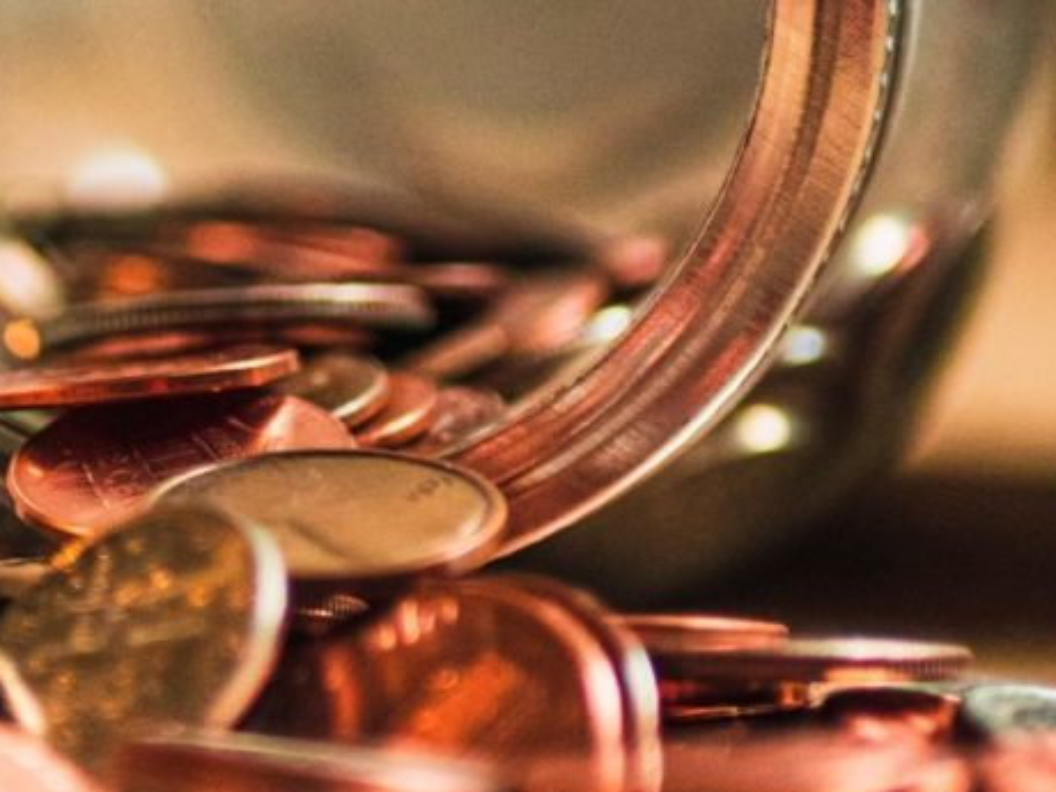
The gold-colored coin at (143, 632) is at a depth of 0.19 m.
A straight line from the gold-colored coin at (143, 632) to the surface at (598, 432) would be 0.04 m long.
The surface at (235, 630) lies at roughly 0.19 m from the camera.
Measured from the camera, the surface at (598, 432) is 0.21 m away.
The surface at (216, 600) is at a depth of 0.19 m.
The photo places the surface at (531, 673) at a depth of 0.19 m.
